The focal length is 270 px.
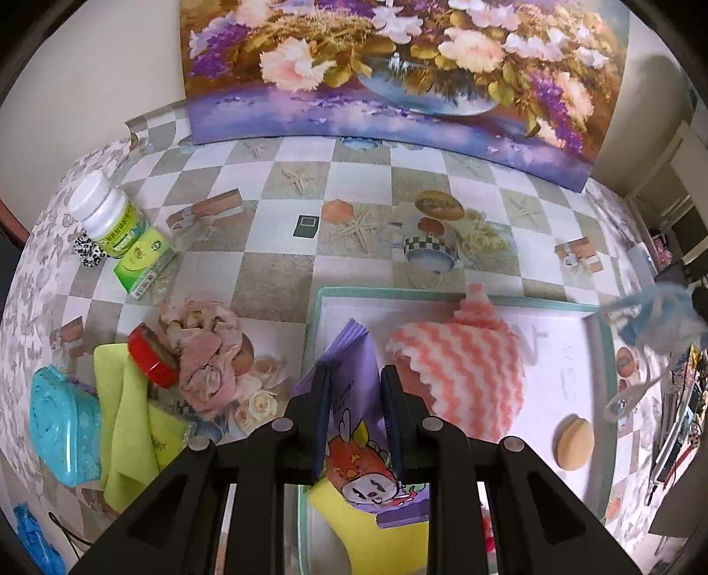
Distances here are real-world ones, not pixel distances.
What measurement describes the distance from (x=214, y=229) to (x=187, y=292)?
69 mm

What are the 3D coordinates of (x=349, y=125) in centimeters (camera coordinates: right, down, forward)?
(-0.4, -21.5, 27.7)

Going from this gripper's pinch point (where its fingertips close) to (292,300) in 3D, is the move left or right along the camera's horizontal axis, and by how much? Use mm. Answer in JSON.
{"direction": "left", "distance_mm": 48}

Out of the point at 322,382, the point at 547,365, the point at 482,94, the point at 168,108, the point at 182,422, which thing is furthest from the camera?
the point at 168,108

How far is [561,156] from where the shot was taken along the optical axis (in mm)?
255

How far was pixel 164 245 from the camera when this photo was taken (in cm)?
20.5

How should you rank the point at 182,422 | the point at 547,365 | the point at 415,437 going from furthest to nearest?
the point at 547,365 > the point at 182,422 > the point at 415,437

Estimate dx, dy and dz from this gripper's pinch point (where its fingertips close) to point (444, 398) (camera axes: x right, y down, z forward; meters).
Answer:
(0.054, 0.021, 0.015)

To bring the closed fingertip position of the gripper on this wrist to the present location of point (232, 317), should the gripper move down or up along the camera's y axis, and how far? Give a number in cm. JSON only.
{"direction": "up", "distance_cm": 2.4}

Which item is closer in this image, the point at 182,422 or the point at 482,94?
the point at 182,422

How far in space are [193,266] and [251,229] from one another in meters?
0.066

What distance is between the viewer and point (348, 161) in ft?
0.896

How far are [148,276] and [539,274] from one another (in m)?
0.389

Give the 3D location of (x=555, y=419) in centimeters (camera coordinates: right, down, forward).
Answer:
(18.5, 10.6, 17.9)

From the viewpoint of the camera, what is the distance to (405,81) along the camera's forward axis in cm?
22.6

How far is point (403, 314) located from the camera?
0.206 m

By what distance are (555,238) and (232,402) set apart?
37.5 centimetres

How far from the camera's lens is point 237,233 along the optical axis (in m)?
0.235

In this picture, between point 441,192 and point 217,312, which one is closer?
point 217,312

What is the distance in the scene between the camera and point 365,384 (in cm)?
10.8

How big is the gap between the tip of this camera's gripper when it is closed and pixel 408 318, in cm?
8.9

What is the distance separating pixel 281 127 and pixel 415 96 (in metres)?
0.167

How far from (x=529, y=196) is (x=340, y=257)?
10.14 inches

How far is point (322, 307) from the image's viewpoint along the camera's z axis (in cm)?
19.2

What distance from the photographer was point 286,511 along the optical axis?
0.154 metres

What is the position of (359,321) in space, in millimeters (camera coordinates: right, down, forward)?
(5, 13, 204)

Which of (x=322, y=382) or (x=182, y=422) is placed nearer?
(x=322, y=382)
